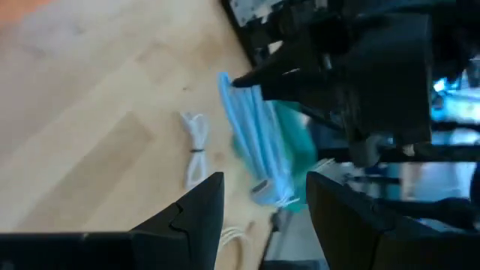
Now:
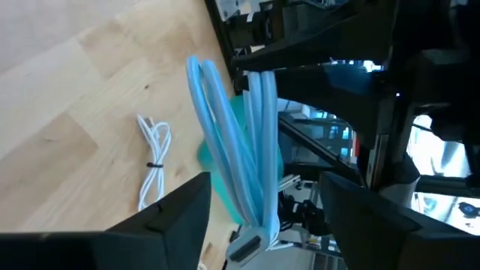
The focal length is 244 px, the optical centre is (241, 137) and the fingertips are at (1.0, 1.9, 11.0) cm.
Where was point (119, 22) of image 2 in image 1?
[161, 42]
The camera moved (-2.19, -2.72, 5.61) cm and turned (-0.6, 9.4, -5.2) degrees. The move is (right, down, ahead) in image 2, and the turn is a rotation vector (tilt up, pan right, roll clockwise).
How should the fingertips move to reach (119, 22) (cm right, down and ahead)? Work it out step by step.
Match in image 1: (161, 42)
Lens distortion: small
Without the rotation = (161, 42) rotated by (0.6, -9.4, 5.2) degrees = (123, 23)
Parallax in x = 123 − 119 = 4 px, too small to triangulate
Depth ≈ 26.2 cm
Right of the camera ≈ -13.3 cm
Down from the camera ≈ -12.6 cm
Offset = (right, down, depth) − fingertips = (-13.3, -12.6, 26.2) − (1.0, 1.9, 11.0) = (-14.3, -14.5, 15.2) cm
Between the fingers? no
